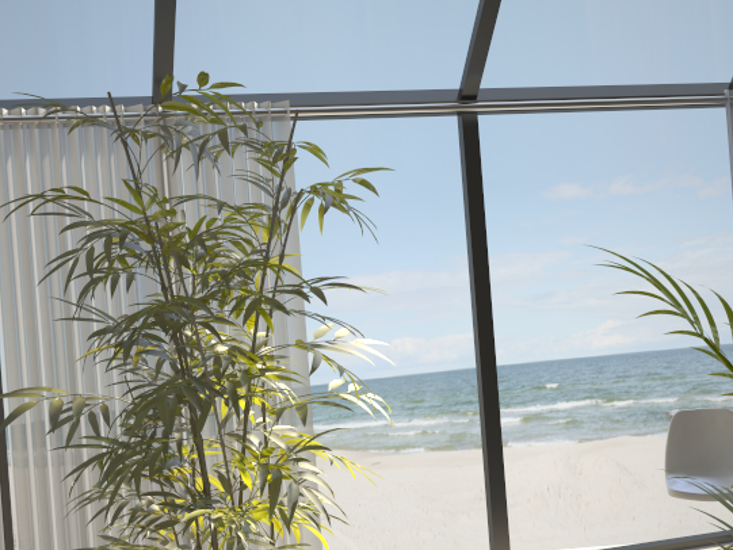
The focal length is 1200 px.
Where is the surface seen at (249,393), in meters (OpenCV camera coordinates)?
(-0.22, 0.23, 2.29)

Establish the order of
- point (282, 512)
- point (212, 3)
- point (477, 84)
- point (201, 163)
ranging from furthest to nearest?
point (212, 3)
point (477, 84)
point (201, 163)
point (282, 512)

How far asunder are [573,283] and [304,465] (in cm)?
1395

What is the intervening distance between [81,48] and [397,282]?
494 cm

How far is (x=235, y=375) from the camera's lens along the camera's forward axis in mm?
2379

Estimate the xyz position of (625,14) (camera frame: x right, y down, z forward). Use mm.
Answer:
(3438, -3462, 15893)

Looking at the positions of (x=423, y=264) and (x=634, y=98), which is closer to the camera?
(x=634, y=98)

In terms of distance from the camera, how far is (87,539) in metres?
4.64

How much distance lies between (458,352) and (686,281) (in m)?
3.17

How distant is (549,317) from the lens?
52.0 ft

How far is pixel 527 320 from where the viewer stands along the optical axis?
15.8 meters

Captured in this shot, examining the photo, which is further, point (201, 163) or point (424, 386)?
point (424, 386)

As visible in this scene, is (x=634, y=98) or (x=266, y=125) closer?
(x=266, y=125)

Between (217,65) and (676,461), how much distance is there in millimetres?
11243

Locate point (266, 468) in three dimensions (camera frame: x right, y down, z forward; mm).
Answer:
(-182, 351, 2179)

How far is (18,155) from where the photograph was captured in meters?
4.65

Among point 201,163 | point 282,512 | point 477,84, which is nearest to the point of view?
point 282,512

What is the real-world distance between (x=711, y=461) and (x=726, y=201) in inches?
442

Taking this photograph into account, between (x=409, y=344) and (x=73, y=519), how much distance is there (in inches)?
441

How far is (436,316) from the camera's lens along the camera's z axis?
15.8 m

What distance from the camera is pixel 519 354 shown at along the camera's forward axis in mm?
15836

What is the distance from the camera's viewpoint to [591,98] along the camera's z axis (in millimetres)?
5433

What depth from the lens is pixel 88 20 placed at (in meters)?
14.9
